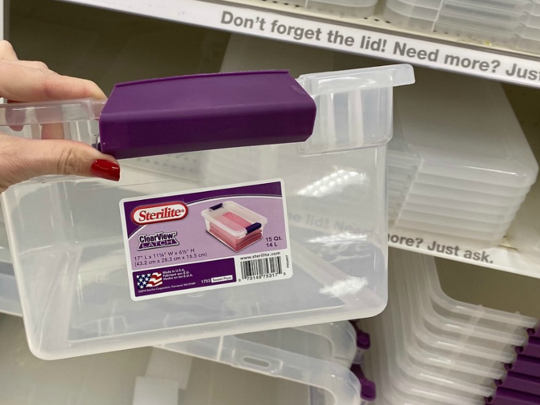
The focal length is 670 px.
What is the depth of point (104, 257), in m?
0.510
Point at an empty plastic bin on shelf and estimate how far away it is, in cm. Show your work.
Pixel: (161, 225)
Opposite edges: (15, 265), (382, 163)
Apparent size = √((382 - 15)² + (265 - 163)²) = 381 px
True size ≈ 27.1 cm
Distance = focal length · true size / apparent size = 670 · 27.1 / 381 = 47.7 cm
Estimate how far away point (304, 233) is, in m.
0.500
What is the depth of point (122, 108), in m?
0.386
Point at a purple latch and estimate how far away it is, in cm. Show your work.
Pixel: (204, 113)
Opposite edges: (99, 123), (314, 104)
Apparent size = √((314 - 99)² + (123 - 104)²) = 216 px
True size ≈ 12.7 cm
Distance = focal length · true size / apparent size = 670 · 12.7 / 216 = 39.4 cm
